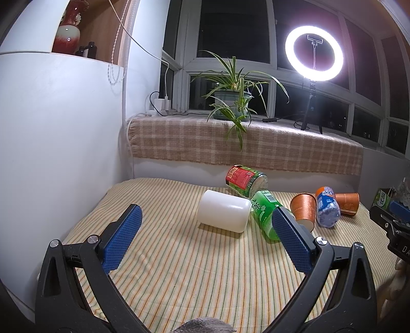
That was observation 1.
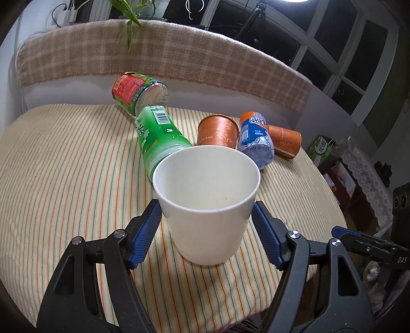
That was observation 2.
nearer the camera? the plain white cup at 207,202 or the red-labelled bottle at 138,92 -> the plain white cup
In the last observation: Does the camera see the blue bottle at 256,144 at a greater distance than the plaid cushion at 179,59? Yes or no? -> no
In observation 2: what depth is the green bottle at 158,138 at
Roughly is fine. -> 18 cm
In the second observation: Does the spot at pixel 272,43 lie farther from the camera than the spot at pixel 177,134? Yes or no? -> yes
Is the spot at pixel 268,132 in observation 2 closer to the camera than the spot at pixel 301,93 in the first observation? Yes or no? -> yes
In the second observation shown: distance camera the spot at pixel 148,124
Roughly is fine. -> 20 cm
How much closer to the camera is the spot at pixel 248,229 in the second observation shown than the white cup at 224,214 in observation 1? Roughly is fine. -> 8 cm
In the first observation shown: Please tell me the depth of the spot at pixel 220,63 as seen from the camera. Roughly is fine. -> 104 cm
